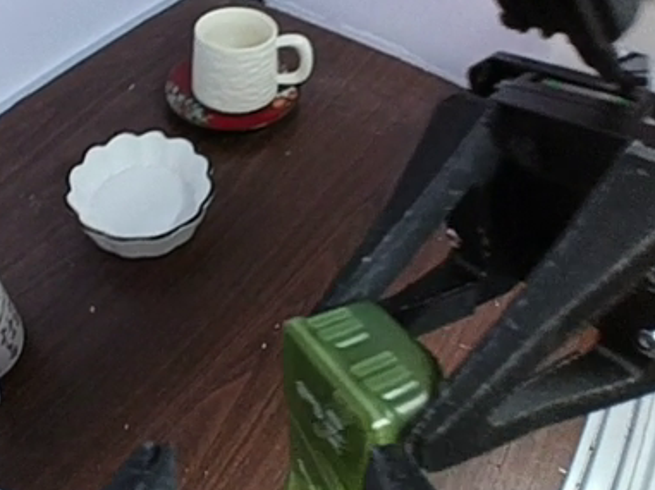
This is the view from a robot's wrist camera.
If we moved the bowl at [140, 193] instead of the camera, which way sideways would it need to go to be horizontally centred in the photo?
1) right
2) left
1) right

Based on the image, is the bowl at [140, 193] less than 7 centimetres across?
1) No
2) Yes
1) No

